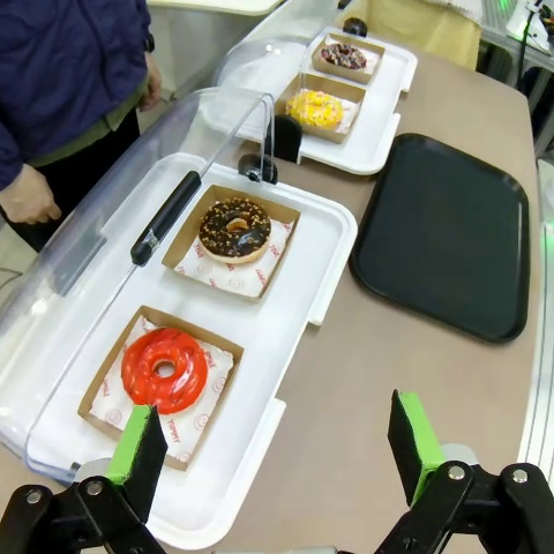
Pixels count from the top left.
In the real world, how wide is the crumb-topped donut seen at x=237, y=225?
9 cm
